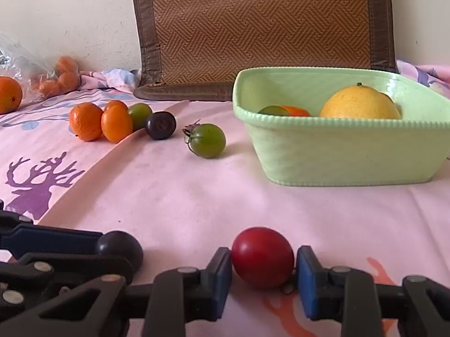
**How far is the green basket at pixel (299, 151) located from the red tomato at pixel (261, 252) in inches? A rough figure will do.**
Roughly 4 in

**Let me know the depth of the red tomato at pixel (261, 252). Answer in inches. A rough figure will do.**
Roughly 5 in

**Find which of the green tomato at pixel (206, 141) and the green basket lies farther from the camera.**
The green tomato

